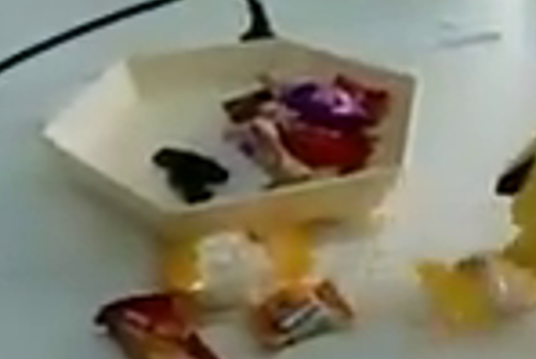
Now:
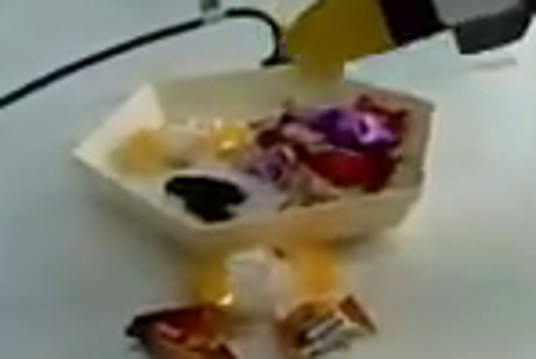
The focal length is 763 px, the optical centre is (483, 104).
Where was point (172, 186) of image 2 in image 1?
[159, 161]
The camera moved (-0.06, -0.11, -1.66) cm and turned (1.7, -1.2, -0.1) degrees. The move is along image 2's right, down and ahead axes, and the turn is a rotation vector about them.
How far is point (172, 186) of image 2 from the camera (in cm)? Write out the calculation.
Match in image 1: (159, 161)
Lens distortion: too large to triangulate
Estimated depth ≈ 38.2 cm
